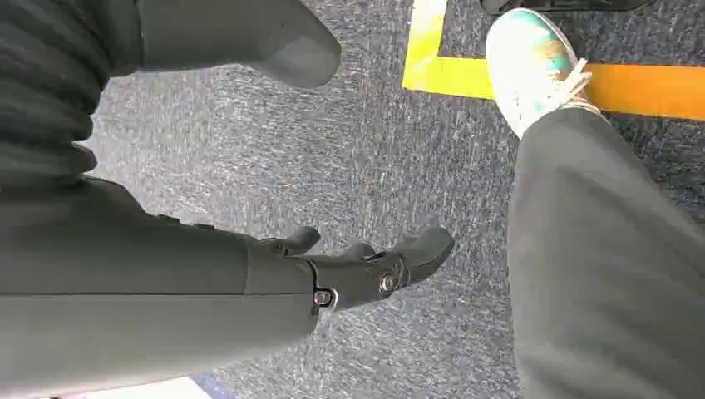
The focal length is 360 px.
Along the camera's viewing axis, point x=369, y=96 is 0.75 m out.
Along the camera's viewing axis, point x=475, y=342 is 0.71 m out.
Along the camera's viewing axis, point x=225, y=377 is 1.31 m out.
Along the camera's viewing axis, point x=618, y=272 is 0.28 m out.
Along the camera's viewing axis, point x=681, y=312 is 0.24 m out.
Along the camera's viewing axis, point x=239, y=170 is 1.05 m out.
